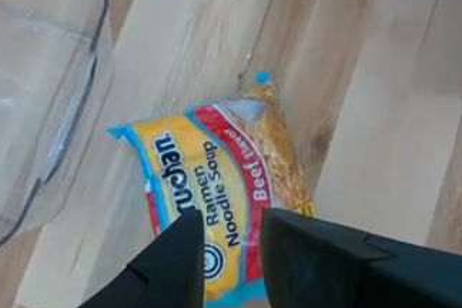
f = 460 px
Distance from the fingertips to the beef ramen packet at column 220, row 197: 180 mm.
